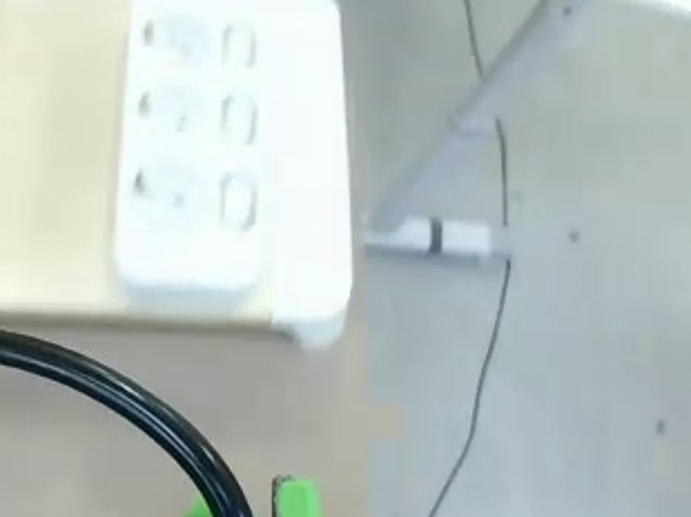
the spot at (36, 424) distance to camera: 40 centimeters.
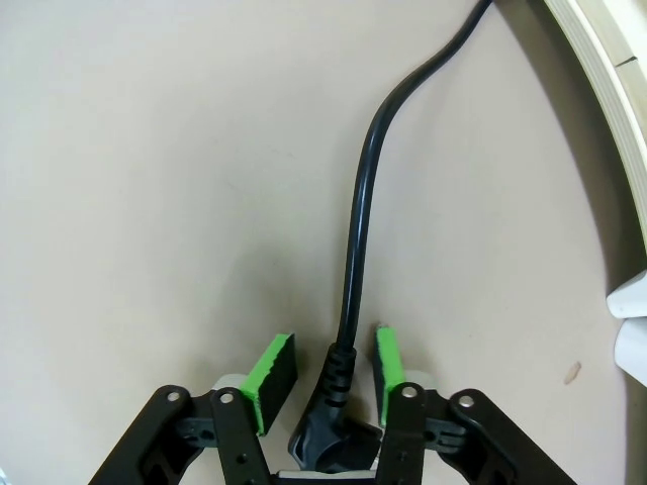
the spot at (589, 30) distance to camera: 12 centimeters.
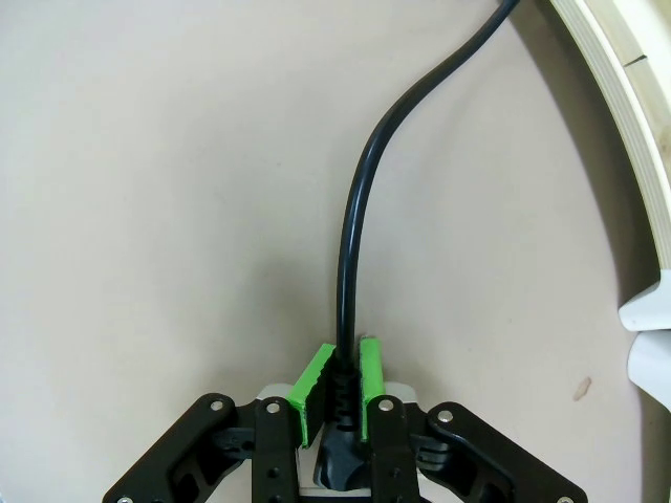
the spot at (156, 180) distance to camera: 15 centimeters.
